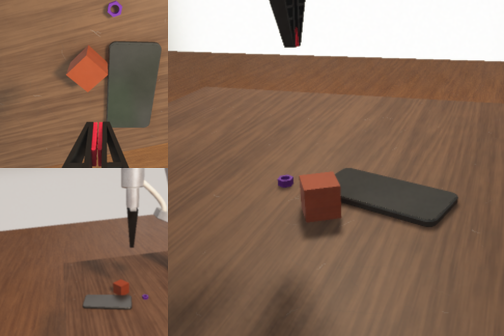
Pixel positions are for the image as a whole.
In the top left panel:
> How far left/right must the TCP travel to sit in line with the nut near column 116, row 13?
Right 0.7 inches
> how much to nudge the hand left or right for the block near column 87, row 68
Left 0.7 inches
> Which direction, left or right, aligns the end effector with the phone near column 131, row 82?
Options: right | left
right
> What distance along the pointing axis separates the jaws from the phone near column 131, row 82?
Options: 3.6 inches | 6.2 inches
6.2 inches
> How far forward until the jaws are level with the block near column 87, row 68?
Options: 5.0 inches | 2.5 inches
5.0 inches
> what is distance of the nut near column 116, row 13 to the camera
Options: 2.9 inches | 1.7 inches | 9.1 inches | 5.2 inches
9.1 inches
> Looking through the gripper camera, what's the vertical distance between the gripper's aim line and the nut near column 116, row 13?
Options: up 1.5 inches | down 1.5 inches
up 1.5 inches
